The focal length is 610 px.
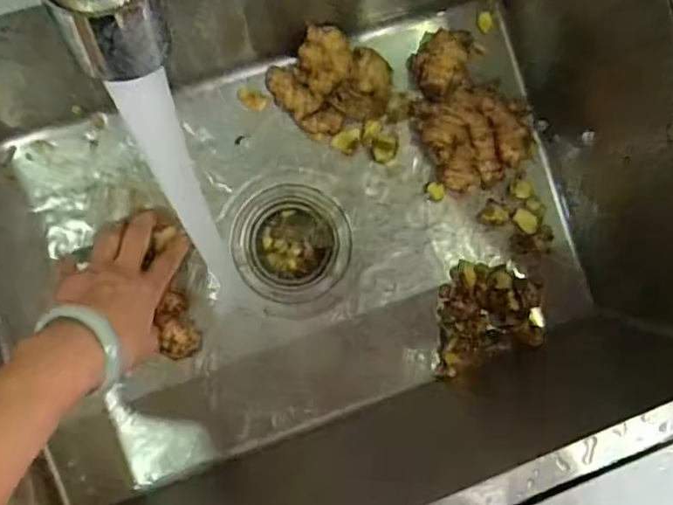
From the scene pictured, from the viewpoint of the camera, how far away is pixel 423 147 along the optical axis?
1.895ft

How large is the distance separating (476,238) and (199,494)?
1.145 ft

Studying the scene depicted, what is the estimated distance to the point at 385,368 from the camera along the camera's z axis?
582mm

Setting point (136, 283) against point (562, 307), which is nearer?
point (136, 283)

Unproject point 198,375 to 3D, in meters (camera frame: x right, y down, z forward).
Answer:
(-0.125, 0.112, 0.566)

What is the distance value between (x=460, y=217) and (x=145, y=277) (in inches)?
11.54

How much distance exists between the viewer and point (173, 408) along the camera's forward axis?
0.559m

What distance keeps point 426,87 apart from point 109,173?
297 millimetres

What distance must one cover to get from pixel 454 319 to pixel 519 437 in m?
0.127

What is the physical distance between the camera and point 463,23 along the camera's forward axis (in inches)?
23.17

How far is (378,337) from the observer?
58.5 centimetres

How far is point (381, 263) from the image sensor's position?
0.587 metres

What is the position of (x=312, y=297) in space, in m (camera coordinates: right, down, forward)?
(-0.023, 0.043, 0.586)

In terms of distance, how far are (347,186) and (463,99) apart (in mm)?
137

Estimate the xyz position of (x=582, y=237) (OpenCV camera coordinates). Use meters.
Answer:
(0.241, -0.015, 0.584)

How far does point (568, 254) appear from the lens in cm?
59.2

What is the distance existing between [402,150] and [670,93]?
236 mm

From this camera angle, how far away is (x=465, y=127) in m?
0.567

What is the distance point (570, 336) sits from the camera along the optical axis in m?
0.589
